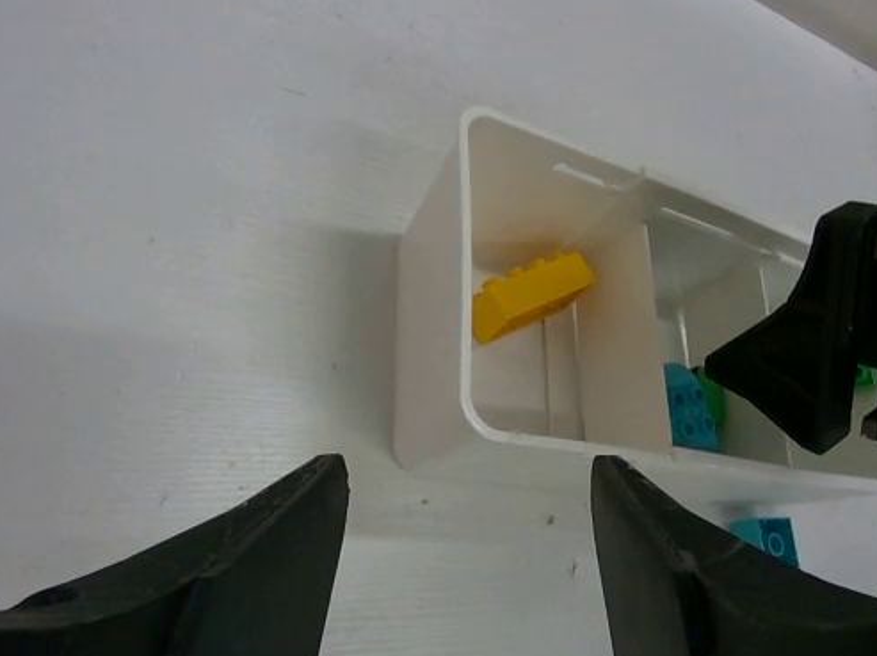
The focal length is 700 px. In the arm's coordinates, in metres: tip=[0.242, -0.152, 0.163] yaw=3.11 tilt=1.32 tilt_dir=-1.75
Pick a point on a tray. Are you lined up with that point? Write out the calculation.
Tray: at (433, 349)
Spot straight below the gripper: (287, 569)
Gap right in the image ~ 0.033 m
Gap up in the image ~ 0.079 m
Image right, in the arm's axes = (cos(yaw), sin(yaw)) = (cos(3.11), sin(3.11)) = (-1.000, 0.032)
Image up, in the arm's axes = (-sin(yaw), cos(yaw)) = (-0.032, -1.000)
Move = gap right * image right + gap up * image up = 0.033 * (-1.000, 0.032) + 0.079 * (-0.032, -1.000) = (-0.036, -0.078) m
Goal = tip + move = (0.242, -0.152) + (-0.036, -0.078) = (0.206, -0.230) m
Distance to move = sqrt((-0.036)**2 + (-0.078)**2) = 0.086 m
Lined up (within 0.02 m)? 0.086 >= 0.02, so no
